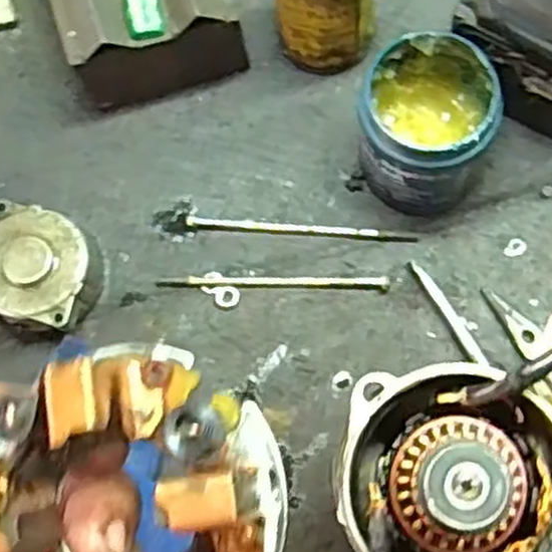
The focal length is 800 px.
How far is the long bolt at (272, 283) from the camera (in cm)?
57.9
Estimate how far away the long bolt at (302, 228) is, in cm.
58.9
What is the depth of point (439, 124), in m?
0.512
